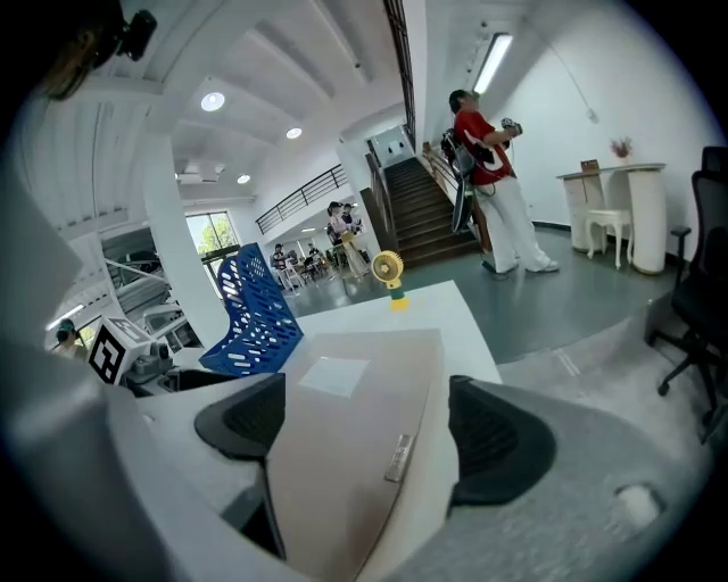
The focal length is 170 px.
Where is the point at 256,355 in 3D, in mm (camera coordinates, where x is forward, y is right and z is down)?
(326, -240, 136)

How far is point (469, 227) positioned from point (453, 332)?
2746mm

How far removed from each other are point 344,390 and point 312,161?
7.998 meters

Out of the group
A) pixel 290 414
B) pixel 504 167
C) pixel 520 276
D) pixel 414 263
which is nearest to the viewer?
pixel 290 414

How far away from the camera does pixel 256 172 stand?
602.6 cm

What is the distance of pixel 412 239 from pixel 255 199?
309.20 inches

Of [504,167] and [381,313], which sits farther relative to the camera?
[504,167]

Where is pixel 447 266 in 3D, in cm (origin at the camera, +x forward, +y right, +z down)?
(210.6, 105.7, -34.4)

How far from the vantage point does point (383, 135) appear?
585.4cm

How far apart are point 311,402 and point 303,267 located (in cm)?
625.5

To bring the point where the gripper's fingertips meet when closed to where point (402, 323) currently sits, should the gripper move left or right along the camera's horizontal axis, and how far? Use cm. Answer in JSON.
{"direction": "right", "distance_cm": 8.8}

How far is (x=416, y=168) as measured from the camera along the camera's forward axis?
14.106 ft

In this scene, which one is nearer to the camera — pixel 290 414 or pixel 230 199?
pixel 290 414

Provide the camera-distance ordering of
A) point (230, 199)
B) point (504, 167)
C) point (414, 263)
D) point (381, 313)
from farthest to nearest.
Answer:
point (230, 199)
point (414, 263)
point (504, 167)
point (381, 313)

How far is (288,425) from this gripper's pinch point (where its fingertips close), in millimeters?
128

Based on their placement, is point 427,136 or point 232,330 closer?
point 232,330

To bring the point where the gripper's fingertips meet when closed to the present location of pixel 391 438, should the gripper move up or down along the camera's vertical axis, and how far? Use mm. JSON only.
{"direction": "down", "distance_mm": 63}

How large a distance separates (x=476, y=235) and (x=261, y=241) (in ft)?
28.151

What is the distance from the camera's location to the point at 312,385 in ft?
0.663

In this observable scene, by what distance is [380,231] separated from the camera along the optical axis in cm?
232.6

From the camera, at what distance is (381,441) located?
11.2 cm

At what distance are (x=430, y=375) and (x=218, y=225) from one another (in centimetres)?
919.7

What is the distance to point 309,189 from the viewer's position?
6.177 m

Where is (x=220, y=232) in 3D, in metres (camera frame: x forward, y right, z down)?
(5.931, -6.386, -2.642)

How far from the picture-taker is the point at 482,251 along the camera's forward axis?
6.745ft

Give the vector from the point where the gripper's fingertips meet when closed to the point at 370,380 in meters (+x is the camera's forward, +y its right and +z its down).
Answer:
(0.075, 0.011, 0.046)

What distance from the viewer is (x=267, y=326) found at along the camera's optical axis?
1.280 ft
